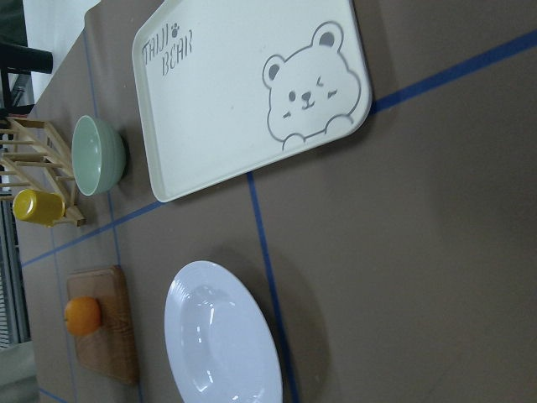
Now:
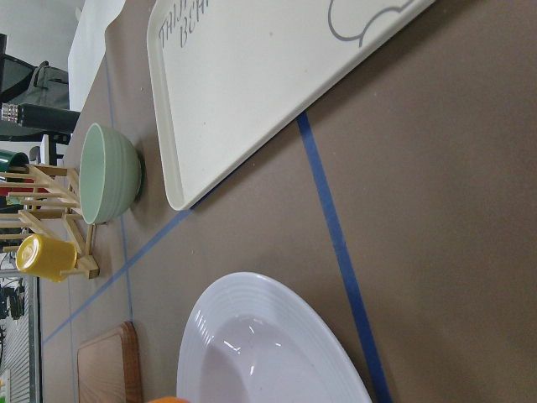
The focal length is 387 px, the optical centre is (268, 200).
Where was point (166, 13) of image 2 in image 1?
[149, 37]
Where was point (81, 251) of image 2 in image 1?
[67, 202]
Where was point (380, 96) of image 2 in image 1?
[291, 180]
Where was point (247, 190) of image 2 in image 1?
[212, 202]
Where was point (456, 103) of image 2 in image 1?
[323, 200]
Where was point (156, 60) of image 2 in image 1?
[140, 72]
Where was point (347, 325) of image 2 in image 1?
[266, 295]
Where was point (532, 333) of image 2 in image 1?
[339, 312]
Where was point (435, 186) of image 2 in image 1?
[311, 237]
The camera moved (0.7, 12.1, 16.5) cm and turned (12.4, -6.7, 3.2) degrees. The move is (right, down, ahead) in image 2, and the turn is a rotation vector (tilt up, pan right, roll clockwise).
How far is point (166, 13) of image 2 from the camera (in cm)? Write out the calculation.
Same point in image 1: (149, 37)
Lens distortion: small
With the camera's turn undone = (149, 37) rotated by (-12.4, 6.7, -3.2) degrees = (197, 137)
Parallax in y = 137 - 13 = 124 px
Pixels from centre = 137 - 200 = -63 px
Depth = (focal length × move down - pixels from centre × move ahead) / parallax = (387 × 12.1 - (-63) × 16.5) / 124 = (4682.7 - (-1039.5)) / 124 = 5722.2 / 124 = 46.1 cm
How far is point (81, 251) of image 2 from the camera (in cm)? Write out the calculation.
Same point in image 1: (67, 202)
Lens distortion: small
With the camera's turn undone = (67, 202) rotated by (-12.4, 6.7, -3.2) degrees = (120, 295)
Parallax in y = 295 - 251 = 44 px
Pixels from centre = 295 - 200 = 95 px
Depth = (focal length × move down - pixels from centre × move ahead) / parallax = (387 × 12.1 - 95 × 16.5) / 44 = (4682.7 - 1567.5) / 44 = 3115.2 / 44 = 70.8 cm
